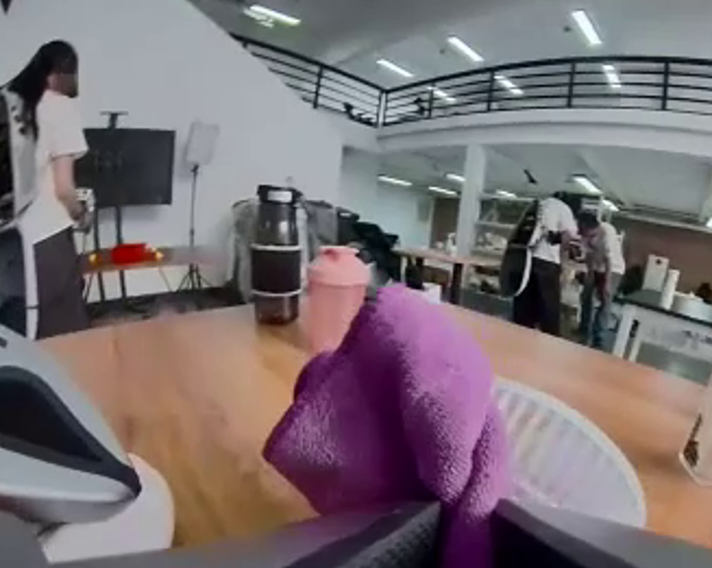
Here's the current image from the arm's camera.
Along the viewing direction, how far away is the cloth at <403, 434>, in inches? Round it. 4 in
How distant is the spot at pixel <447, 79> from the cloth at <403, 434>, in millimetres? 5897 mm
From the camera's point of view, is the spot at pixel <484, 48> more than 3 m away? yes
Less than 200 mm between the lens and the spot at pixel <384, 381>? yes
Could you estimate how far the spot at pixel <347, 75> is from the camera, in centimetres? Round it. 538 cm
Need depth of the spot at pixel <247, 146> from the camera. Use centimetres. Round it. 358 cm
